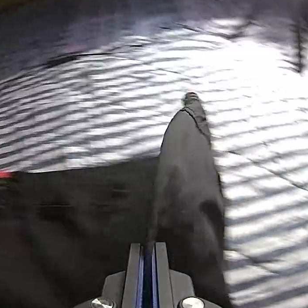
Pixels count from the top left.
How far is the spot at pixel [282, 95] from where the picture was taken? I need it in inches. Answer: 13.4 in.
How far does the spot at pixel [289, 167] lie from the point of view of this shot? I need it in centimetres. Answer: 27.2 cm.
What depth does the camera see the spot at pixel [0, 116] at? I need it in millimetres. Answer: 411 mm.
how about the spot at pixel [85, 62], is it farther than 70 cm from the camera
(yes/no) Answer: No.
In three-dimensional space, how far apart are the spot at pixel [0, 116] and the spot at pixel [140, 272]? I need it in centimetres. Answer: 41.9 cm.
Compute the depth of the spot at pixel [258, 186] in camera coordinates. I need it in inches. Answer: 10.4 in.
